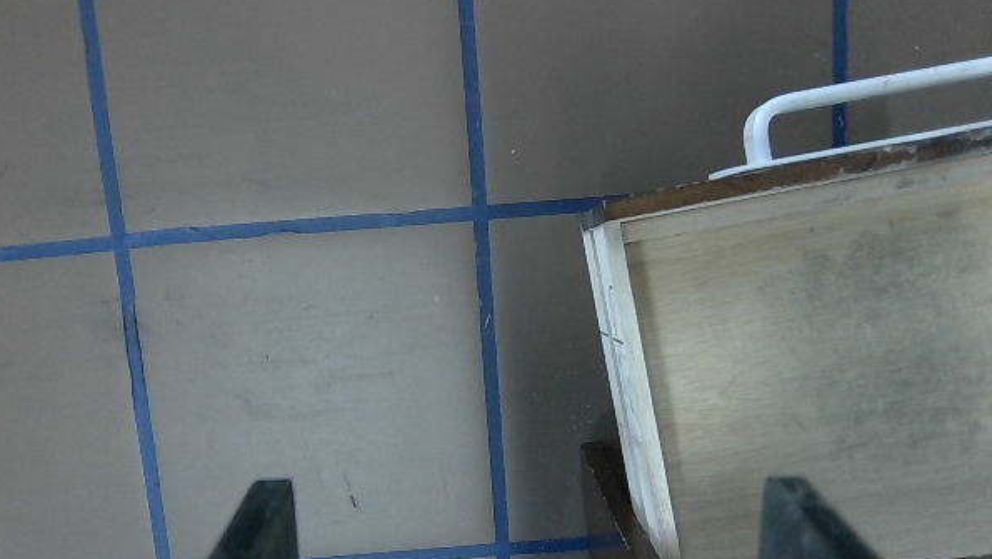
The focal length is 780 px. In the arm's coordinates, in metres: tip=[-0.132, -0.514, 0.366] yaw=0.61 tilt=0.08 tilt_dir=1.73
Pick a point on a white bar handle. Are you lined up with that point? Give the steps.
White bar handle: at (956, 72)
Spot straight below the gripper: (484, 279)
Gap right in the image ≈ 0.224 m
Gap up in the image ≈ 0.111 m
Image right, in the arm's axes = (cos(yaw), sin(yaw)) = (cos(0.61), sin(0.61)) = (0.820, 0.573)
Image up, in the arm's axes = (-sin(yaw), cos(yaw)) = (-0.573, 0.820)
Move = gap right × image right + gap up × image up = 0.224 × (0.820, 0.573) + 0.111 × (-0.573, 0.820) = (0.120, 0.219) m
Goal = tip + move = (-0.132, -0.514) + (0.120, 0.219) = (-0.012, -0.295) m
Distance to move = √(0.120² + 0.219²) = 0.250 m
Lined up (within 0.02 m)? 0.250 ≥ 0.02, so no
